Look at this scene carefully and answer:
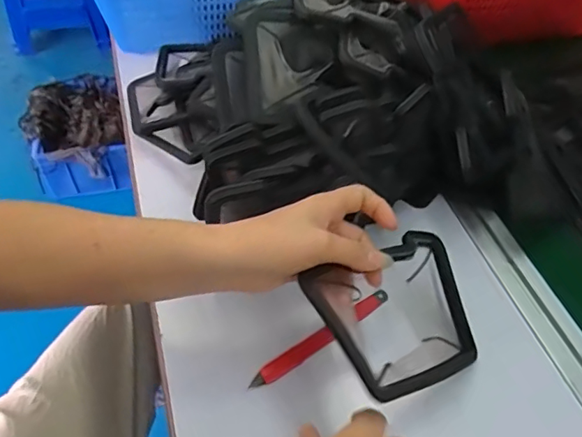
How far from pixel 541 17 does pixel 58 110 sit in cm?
133.0

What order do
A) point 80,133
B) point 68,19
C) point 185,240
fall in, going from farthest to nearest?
point 68,19 > point 80,133 > point 185,240

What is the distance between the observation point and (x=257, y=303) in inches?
17.87

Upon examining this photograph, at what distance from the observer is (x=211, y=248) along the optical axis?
336 mm

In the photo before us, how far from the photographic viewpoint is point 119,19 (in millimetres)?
629

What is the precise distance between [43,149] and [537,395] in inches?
56.48

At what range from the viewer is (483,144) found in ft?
1.523

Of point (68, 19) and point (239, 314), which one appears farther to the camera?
point (68, 19)

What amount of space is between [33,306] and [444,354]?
0.297 meters

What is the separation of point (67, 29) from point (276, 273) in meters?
2.119

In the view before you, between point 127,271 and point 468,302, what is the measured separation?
0.277 metres

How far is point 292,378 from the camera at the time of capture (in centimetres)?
46.8

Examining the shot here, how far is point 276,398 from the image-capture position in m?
0.464

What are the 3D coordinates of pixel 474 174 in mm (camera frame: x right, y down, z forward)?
(166, -40, 468)

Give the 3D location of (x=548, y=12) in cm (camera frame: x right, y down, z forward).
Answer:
(35.9, -28.6, 72.2)

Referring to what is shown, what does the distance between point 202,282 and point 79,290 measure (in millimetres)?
80

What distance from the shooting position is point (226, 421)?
17.72 inches

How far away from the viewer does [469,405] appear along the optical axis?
0.386 metres

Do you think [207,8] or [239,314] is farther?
[207,8]

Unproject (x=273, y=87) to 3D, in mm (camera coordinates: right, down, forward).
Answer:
(-15, -108, 429)

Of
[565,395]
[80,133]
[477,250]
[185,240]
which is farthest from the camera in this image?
[80,133]

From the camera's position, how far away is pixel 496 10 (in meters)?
0.687

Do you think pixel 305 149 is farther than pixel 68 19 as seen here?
No
